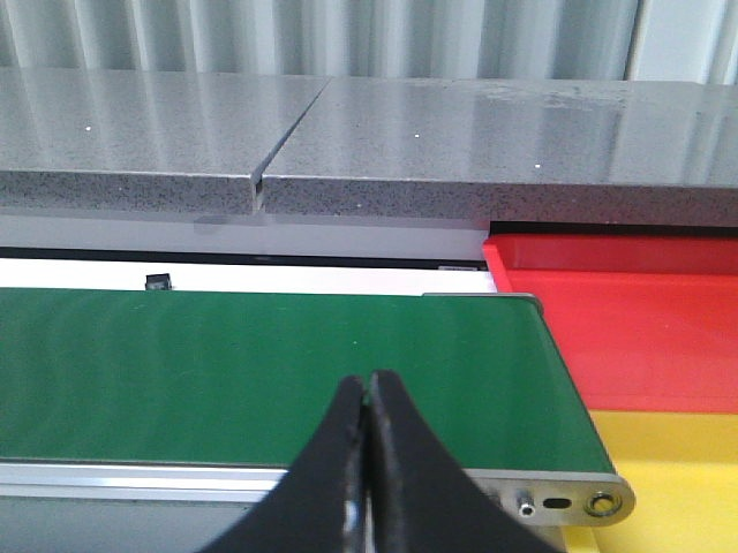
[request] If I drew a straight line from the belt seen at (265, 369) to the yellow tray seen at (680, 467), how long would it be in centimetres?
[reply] 24.6
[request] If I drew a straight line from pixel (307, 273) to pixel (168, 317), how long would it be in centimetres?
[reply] 21.0
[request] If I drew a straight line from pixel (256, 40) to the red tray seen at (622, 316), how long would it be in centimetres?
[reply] 85.7
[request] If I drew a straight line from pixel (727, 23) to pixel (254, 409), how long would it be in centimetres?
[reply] 110.8
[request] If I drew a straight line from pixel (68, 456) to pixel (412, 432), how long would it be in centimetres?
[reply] 22.2
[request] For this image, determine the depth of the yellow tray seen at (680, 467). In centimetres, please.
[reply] 33.2
